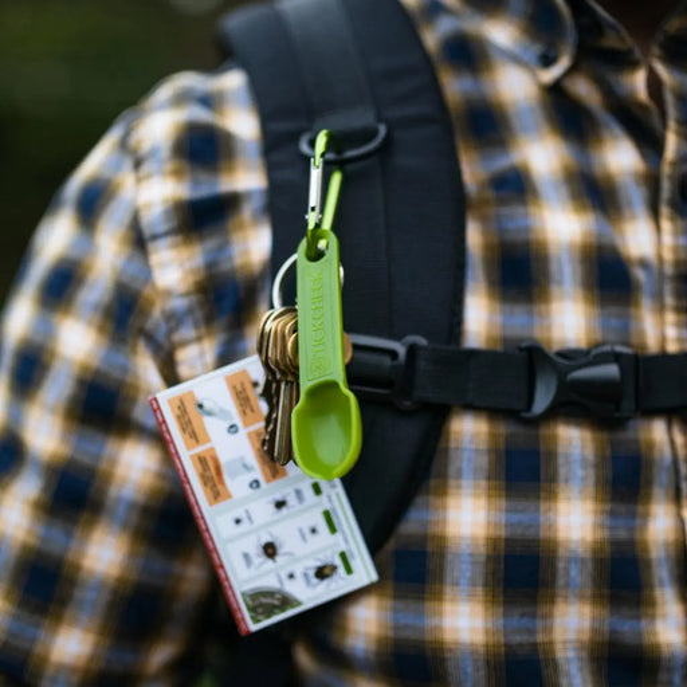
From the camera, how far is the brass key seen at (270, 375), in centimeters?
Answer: 51.4 cm.
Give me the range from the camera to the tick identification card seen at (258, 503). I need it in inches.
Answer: 21.3 in.
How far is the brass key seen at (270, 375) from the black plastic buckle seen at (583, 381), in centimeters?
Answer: 12.0 cm.
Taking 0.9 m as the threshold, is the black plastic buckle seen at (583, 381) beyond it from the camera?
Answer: No.
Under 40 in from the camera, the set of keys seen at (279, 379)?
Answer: Yes.
